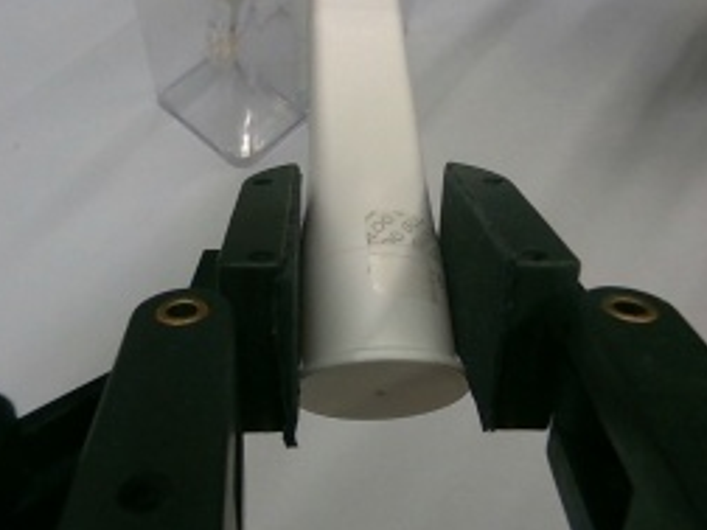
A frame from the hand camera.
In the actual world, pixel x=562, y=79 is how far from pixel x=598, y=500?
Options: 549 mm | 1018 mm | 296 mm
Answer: 296 mm
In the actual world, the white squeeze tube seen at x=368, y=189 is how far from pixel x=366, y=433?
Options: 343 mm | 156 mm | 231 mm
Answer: 156 mm
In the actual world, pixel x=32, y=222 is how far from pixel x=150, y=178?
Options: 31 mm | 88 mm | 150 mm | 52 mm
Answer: 52 mm
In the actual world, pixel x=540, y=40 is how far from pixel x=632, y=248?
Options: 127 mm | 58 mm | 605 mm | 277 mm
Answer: 127 mm
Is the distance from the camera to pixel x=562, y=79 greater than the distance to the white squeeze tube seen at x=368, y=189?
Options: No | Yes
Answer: Yes
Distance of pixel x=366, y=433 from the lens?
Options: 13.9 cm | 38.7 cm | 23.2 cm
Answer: 23.2 cm
